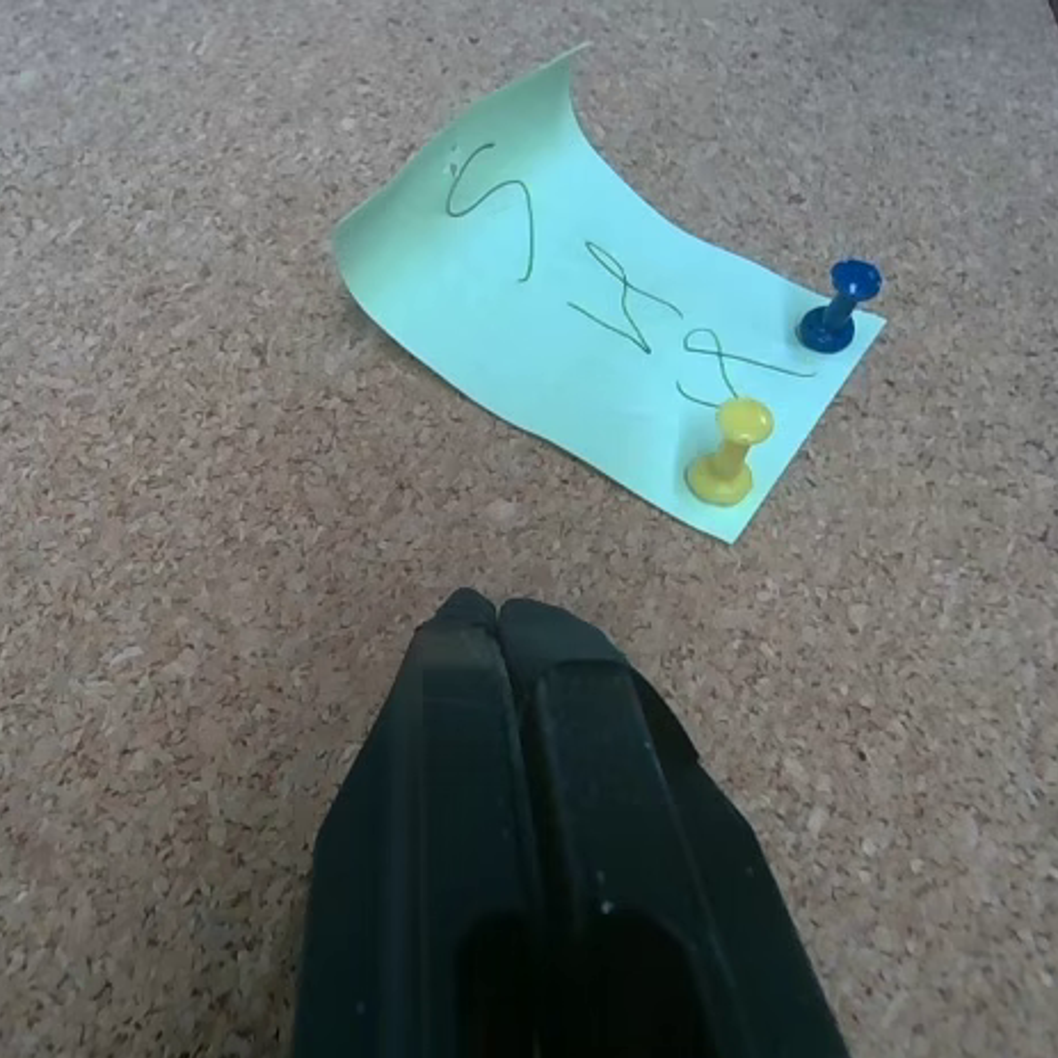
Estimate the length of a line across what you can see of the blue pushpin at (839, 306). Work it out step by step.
Real size ≈ 1.4 cm
Endpoints: (814, 349), (866, 263)
Size in pixels = √((866 - 814)² + (349 - 263)²) = 100 px
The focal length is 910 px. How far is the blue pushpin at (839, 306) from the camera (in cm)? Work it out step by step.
Depth = focal length × real size / size in pixels = 910 × 1.4 / 100 = 12.7 cm
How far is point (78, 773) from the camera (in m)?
0.099
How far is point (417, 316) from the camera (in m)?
0.134
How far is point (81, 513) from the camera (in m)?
0.117
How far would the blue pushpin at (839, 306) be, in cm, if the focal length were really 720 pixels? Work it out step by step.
Depth = focal length × real size / size in pixels = 720 × 1.4 / 100 = 10.1 cm
